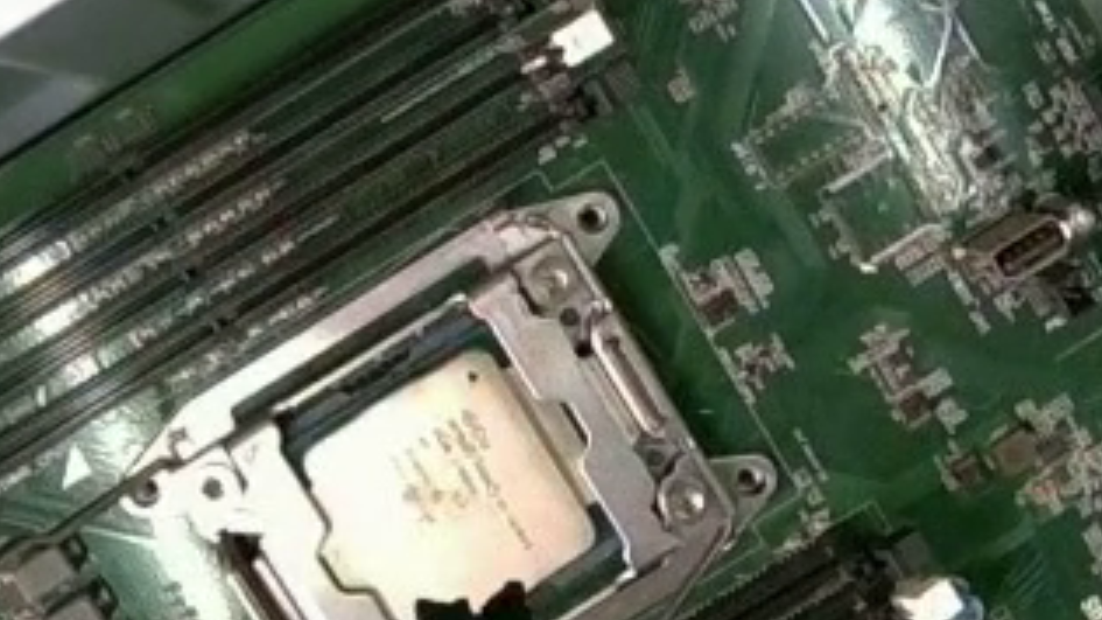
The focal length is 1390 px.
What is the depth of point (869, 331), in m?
0.25
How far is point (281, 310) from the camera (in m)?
0.25
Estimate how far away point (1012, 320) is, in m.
0.25
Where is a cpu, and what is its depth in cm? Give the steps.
Position in the image: (446, 478)
Edge pixels: (329, 570), (545, 440)
Apparent size = sqrt((545 - 329)**2 + (570 - 440)**2) = 252 px
Physical size ~ 4.4 cm
Depth = focal length * physical size / apparent size = 1390 * 4.4 / 252 = 24.3 cm
